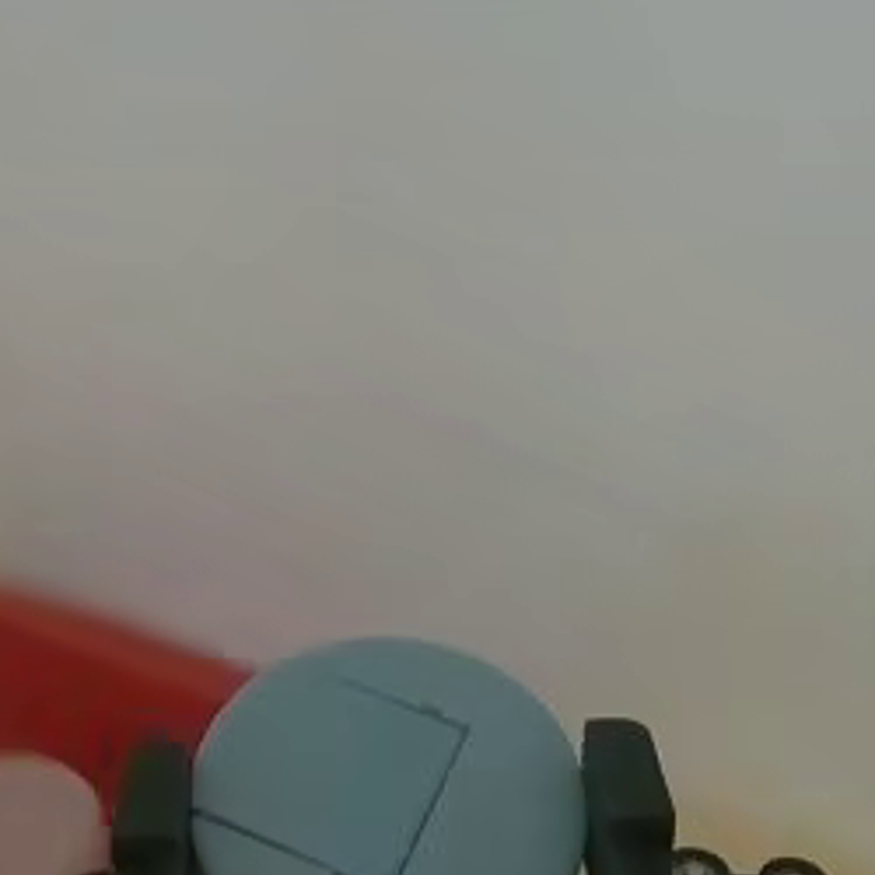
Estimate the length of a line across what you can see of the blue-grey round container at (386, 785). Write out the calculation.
Physical size ≈ 4.4 cm
Edges: (197, 850), (579, 850)
Size in the image = 579 − 197 = 382 px
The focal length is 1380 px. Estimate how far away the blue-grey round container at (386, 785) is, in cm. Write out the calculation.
Depth = focal length × physical size ÷ size in the image = 1380 × 4.4 ÷ 382 = 15.9 cm
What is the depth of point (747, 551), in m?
0.304
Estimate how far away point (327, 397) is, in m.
0.342
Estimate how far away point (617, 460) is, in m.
0.310
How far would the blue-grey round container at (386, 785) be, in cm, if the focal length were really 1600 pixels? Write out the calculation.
Depth = focal length × physical size ÷ size in the image = 1600 × 4.4 ÷ 382 = 18.4 cm
